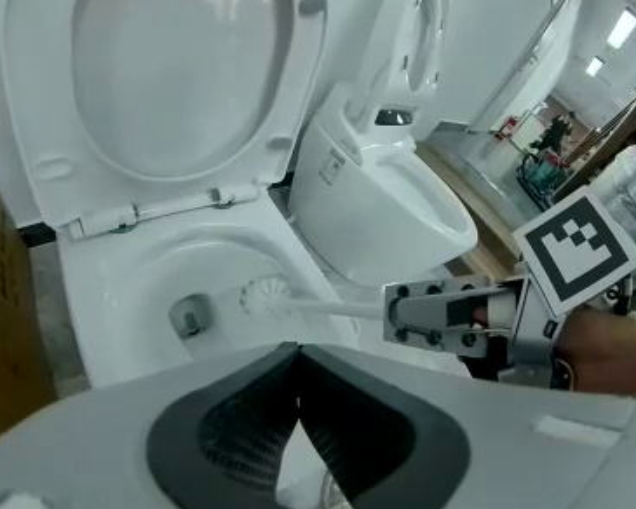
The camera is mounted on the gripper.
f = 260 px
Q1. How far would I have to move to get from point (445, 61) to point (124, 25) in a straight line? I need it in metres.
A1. 1.505 metres

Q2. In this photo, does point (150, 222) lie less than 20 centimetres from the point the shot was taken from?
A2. no

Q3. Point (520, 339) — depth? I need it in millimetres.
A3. 149 millimetres

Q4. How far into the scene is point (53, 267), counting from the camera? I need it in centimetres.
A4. 52.1 centimetres

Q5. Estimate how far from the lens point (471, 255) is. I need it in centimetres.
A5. 129.6 centimetres

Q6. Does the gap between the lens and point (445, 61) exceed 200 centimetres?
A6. no

